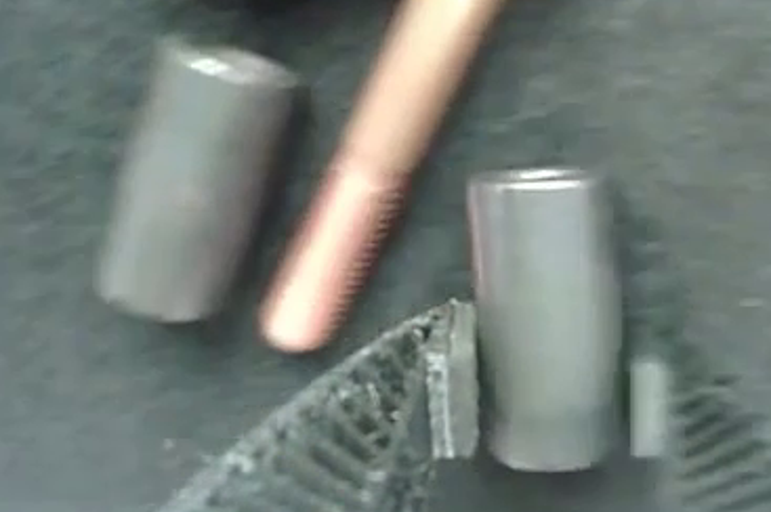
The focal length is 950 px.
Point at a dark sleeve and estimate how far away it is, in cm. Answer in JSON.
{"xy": [547, 265], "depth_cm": 11.5}
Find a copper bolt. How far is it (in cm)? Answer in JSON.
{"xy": [417, 97], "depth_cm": 12.7}
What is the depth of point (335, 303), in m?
0.14
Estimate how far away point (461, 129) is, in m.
0.14
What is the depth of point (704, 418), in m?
0.10
